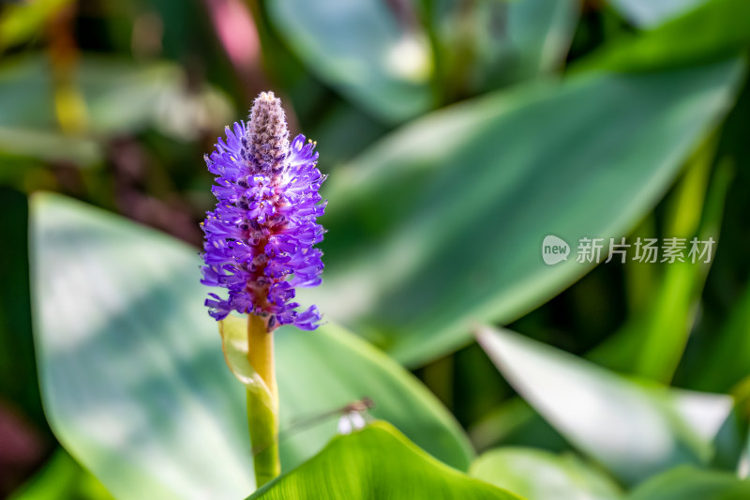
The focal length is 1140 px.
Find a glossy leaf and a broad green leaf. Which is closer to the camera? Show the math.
Glossy leaf: at (609, 408), depth ≈ 40.7 cm
Broad green leaf: at (502, 200), depth ≈ 47.4 cm
Depths: 40.7 < 47.4
Answer: glossy leaf
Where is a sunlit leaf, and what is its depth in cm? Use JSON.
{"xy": [177, 367], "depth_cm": 38.5}
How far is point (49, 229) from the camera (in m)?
0.414
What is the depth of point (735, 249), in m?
0.532
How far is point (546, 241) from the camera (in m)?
0.445
